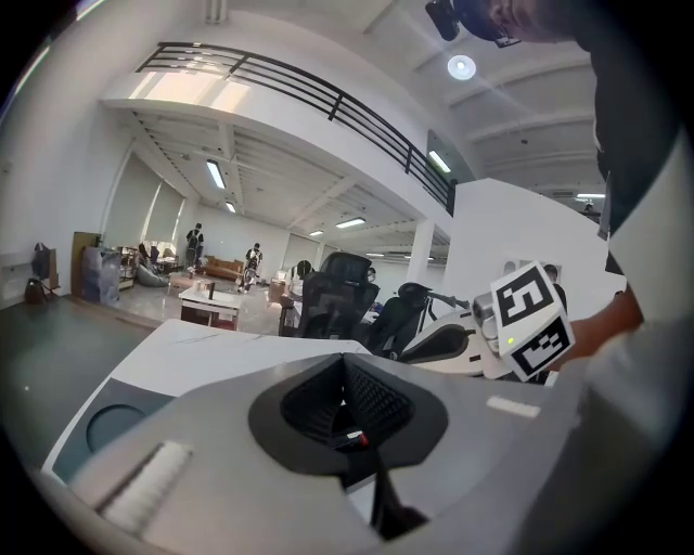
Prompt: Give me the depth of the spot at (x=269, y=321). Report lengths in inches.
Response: about 120.7 in

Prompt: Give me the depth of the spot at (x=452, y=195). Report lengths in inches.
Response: about 129.4 in

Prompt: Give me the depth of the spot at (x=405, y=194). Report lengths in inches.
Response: about 92.1 in

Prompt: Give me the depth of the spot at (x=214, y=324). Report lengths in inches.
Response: about 61.9 in

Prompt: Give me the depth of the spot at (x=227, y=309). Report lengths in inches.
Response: about 56.9 in

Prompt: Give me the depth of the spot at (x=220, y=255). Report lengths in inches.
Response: about 182.0 in

